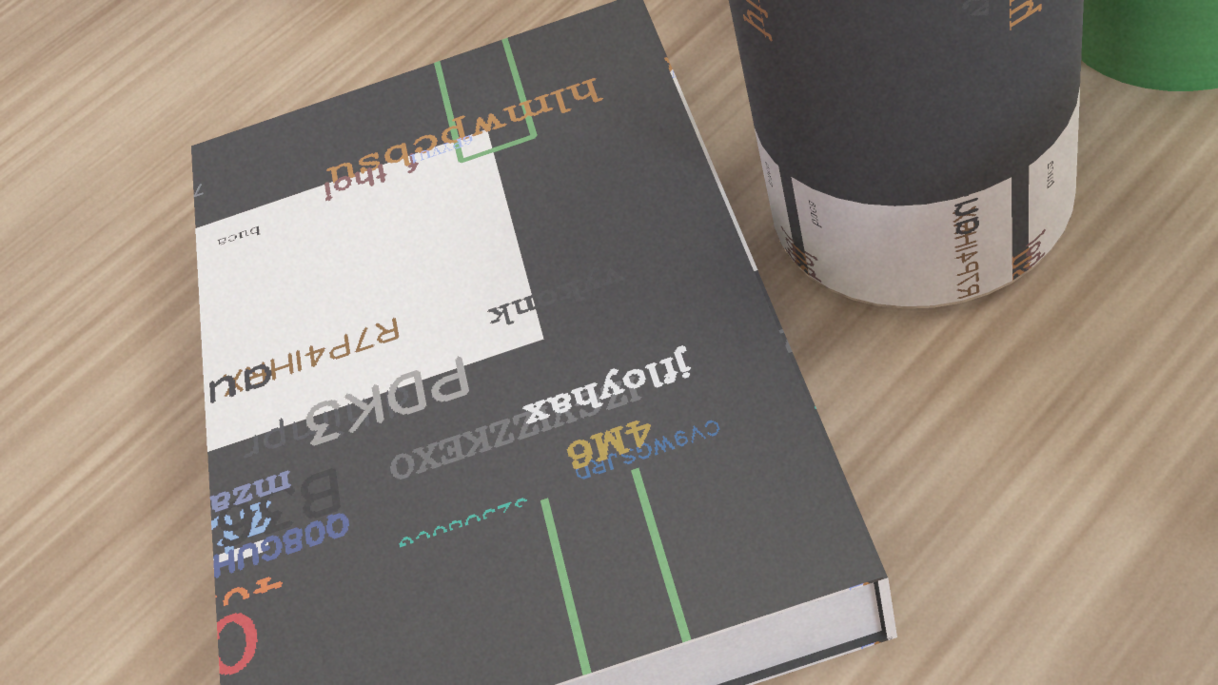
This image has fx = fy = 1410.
The segment joining the book @ x=510, y=390 and pixel x=145, y=389 has a length of 12.1 centimetres.
The book @ x=510, y=390 is at a depth of 31.5 centimetres.
The distance from the camera to pixel x=567, y=604 comes out to 27.8 centimetres.
Of pixel x=5, y=119 and pixel x=145, y=389, the one in front from the camera's view is pixel x=145, y=389.
The distance from pixel x=5, y=119 to pixel x=55, y=48 is 3.5 centimetres.
